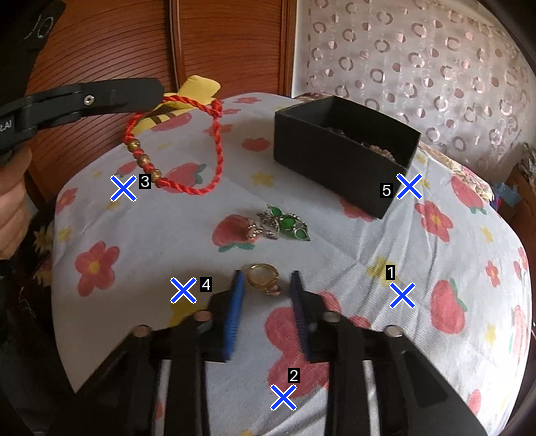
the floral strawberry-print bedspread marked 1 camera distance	0.119 metres
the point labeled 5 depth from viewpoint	0.198 metres
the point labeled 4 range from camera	0.124 metres
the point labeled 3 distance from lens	0.192 metres
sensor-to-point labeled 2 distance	0.083 metres
